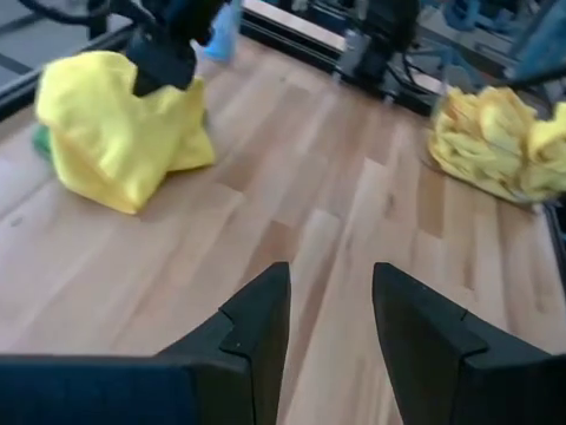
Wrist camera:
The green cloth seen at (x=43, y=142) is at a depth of 16.0in.
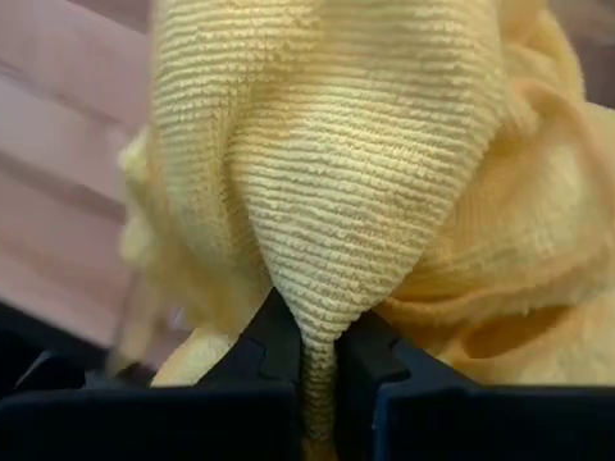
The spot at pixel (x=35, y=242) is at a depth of 9.4in.
